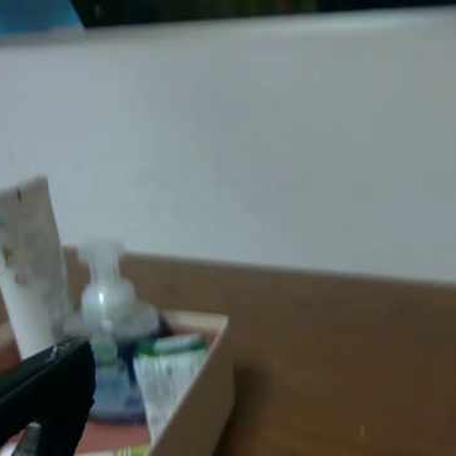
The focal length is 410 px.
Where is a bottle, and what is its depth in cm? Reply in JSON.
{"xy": [115, 322], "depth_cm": 32.7}
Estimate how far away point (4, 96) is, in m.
0.706
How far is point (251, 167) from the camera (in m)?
0.627
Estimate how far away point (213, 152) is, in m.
0.636
